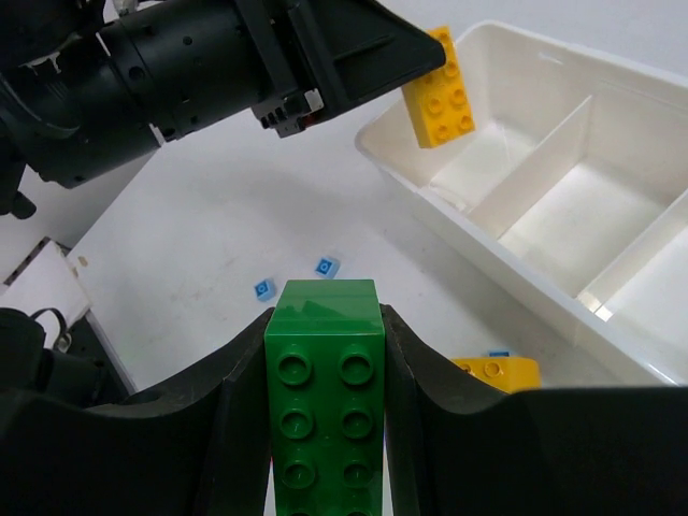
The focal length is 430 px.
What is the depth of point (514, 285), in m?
0.267
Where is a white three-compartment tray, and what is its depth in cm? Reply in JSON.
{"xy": [562, 198], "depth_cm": 32.4}
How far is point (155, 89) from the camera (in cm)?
18.1
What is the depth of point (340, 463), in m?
0.115
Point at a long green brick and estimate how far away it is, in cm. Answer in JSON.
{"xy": [326, 332], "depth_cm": 10.9}
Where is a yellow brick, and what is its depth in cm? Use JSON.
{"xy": [438, 106], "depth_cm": 24.4}
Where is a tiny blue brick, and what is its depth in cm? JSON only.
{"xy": [328, 266], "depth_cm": 38.8}
